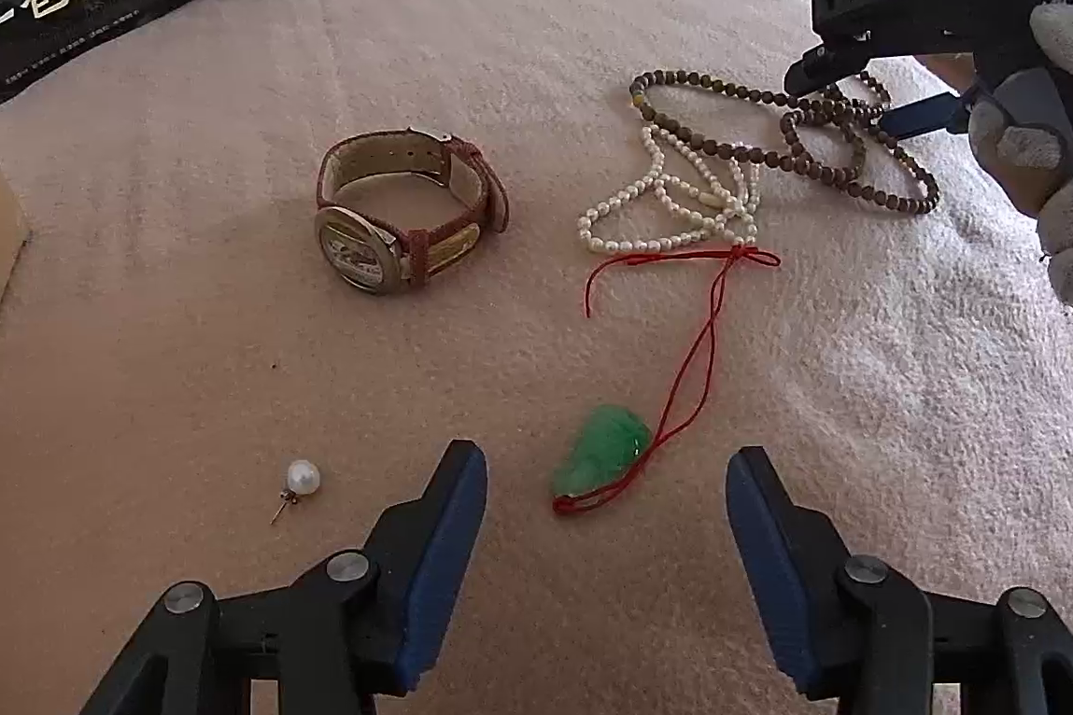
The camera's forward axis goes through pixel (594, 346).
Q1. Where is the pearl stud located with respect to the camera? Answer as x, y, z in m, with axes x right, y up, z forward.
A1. -0.070, -0.039, 0.118

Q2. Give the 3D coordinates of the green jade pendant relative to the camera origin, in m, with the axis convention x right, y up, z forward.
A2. 0.001, -0.035, 0.143

